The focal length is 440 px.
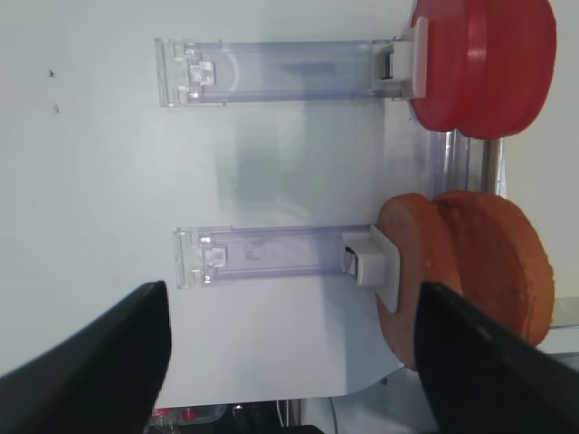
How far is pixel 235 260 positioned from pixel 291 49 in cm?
13.9

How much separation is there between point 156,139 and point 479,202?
7.44 inches

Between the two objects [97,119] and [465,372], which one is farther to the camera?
[97,119]

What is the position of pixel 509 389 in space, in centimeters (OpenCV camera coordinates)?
(3.7, 3.3, 7.6)

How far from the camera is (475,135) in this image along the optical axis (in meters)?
0.241

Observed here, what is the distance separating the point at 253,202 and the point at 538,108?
6.54 inches

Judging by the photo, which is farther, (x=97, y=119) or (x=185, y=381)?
(x=185, y=381)

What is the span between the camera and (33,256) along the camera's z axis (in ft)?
0.928

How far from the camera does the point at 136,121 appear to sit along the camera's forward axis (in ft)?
0.885

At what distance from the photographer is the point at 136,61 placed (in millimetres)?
262

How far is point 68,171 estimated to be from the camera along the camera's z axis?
0.896ft

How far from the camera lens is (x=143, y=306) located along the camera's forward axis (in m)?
0.101

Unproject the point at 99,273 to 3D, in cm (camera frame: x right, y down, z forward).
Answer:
(-12.3, 5.0, 28.8)

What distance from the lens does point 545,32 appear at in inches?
7.71

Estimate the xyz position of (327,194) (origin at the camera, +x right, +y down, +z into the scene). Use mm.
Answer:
(24, -1, 290)

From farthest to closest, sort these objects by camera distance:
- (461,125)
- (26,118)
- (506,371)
(26,118) → (461,125) → (506,371)

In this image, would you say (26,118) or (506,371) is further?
(26,118)

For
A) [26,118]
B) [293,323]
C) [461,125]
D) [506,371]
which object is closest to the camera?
[506,371]

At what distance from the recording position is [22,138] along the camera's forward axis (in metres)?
0.267

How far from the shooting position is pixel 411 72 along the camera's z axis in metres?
0.233

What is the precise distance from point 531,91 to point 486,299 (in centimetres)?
10.6

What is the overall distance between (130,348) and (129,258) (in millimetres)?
207

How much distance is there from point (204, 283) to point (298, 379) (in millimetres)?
98
